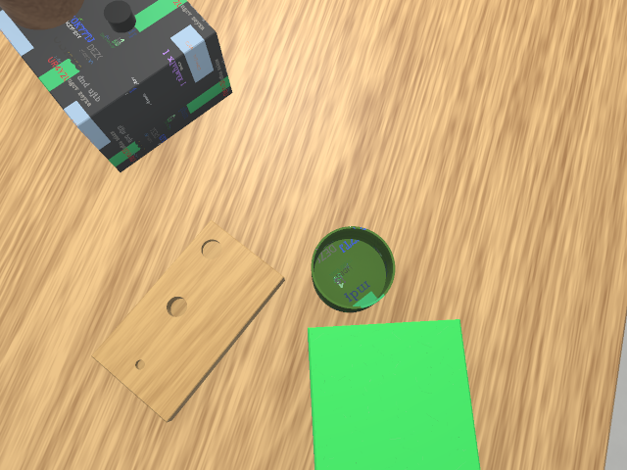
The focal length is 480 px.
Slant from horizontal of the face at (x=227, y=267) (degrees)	0
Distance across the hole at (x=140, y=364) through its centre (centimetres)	0.5
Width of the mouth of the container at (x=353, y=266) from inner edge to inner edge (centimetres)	4.3
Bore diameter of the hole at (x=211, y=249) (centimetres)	1.2
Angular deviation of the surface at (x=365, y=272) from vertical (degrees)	90
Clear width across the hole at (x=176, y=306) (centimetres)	1.1
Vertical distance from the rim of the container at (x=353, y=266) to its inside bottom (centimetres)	2.0
